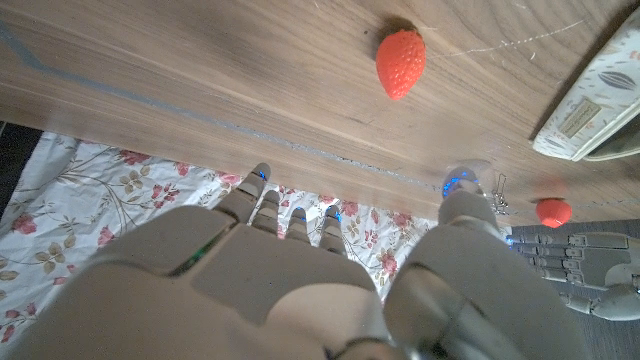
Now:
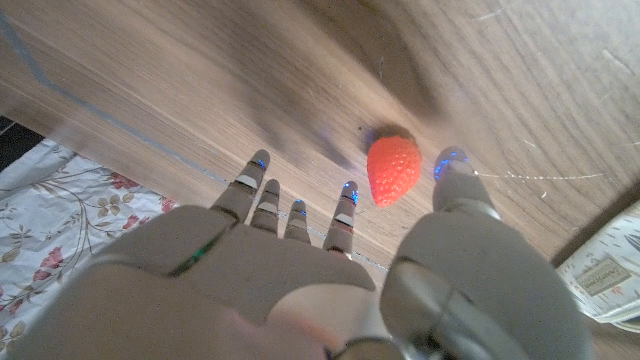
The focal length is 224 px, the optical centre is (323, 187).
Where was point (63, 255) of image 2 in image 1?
[112, 231]
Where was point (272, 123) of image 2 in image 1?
[280, 49]
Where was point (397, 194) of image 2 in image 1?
[408, 85]
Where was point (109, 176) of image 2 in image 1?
[119, 155]
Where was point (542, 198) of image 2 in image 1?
[531, 60]
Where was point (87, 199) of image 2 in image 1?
[109, 180]
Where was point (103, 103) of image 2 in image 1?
[102, 74]
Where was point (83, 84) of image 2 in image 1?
[78, 57]
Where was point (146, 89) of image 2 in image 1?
[147, 45]
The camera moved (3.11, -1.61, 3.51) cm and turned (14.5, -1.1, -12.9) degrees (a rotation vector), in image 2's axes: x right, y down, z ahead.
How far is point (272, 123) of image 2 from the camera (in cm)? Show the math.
Same point in image 1: (280, 49)
Lens distortion: small, but non-square pixels can throw off triangulation
Depth by eye ~ 20.1 cm
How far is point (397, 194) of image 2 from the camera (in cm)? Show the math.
Same point in image 1: (408, 85)
Lens distortion: small, but non-square pixels can throw off triangulation
Depth by eye ~ 15.2 cm
